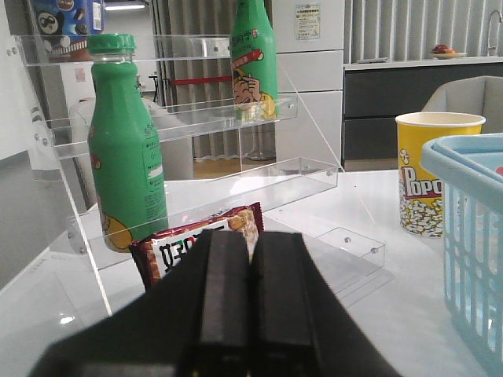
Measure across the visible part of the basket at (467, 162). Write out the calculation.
Actual size ≈ 19.9 cm
Opposite edges: (462, 136), (462, 335)
Apparent size = 335 − 136 = 199 px
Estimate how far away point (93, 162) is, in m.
0.370
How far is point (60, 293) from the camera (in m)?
0.502
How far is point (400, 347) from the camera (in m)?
0.377
